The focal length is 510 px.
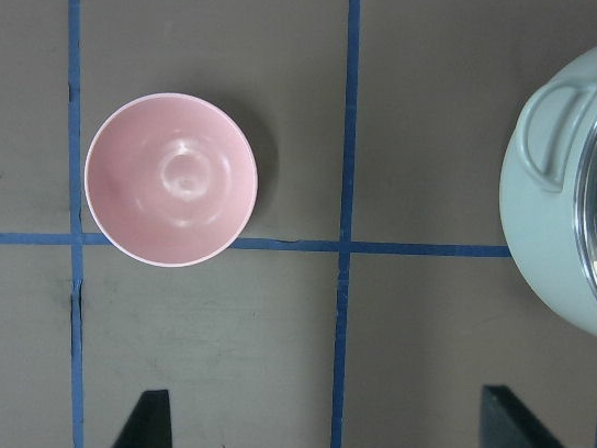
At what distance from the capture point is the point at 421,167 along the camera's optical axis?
0.441 metres

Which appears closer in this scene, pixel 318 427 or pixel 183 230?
pixel 183 230

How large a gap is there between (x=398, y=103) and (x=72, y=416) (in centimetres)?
41.1

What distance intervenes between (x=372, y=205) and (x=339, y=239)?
0.136 feet

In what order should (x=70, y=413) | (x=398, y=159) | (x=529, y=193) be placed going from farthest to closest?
(x=70, y=413), (x=398, y=159), (x=529, y=193)

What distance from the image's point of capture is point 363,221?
0.447 meters

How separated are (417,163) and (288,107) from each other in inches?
4.79

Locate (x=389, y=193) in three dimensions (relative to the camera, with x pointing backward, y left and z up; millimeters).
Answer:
(-444, -79, 26)

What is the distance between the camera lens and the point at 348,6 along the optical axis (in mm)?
426

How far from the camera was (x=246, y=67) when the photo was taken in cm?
43.2

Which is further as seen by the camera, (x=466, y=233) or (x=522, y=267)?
(x=466, y=233)

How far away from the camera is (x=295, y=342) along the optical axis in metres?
0.460

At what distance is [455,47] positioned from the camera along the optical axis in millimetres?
429

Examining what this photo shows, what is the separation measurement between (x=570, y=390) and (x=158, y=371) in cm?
37.2

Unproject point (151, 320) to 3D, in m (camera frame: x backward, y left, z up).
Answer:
(-0.458, 0.133, -0.087)

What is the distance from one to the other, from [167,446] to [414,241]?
1.115ft

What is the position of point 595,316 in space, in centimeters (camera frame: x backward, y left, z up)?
(-34.1, -19.6, -6.1)

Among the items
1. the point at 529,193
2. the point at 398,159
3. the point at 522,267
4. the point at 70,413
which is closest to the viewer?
the point at 529,193

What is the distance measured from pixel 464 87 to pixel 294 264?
210 mm

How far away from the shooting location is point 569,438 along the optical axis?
46.9 centimetres

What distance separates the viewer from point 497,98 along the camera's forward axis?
434 millimetres

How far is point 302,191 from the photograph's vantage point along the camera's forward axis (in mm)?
444
